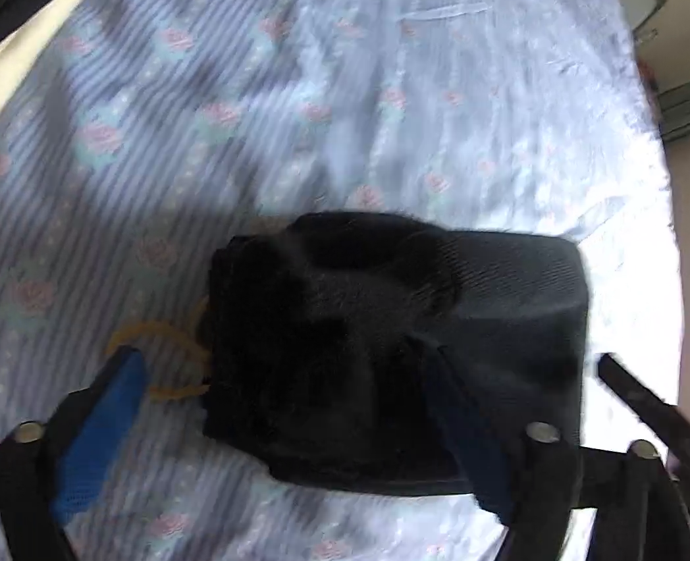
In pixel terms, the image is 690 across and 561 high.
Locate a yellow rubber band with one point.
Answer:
(164, 356)

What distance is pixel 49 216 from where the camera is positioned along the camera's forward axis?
6.30 inches

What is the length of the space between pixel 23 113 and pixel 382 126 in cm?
23.5

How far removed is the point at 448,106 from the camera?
317 millimetres

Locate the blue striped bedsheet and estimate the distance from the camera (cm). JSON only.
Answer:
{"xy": [290, 46], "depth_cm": 24.3}

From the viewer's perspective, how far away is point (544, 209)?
1.246 feet

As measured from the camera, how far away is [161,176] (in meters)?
0.193

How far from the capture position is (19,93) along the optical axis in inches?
5.96

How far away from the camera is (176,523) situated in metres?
0.176

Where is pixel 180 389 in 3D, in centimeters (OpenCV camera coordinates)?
(-8.0, 5.6, 18.7)

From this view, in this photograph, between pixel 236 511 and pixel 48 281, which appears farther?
pixel 236 511

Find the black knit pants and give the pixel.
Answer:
(394, 342)

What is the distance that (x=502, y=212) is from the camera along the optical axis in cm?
33.5

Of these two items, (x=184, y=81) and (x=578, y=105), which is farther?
(x=578, y=105)

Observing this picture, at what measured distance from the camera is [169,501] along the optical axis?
176mm

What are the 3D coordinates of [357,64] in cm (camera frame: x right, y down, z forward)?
(1.3, -15.9, 27.1)

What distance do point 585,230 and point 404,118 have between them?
0.987 feet

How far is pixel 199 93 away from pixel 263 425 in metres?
0.184

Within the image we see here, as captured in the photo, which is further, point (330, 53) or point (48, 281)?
point (330, 53)

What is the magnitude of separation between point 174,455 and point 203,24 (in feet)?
0.852
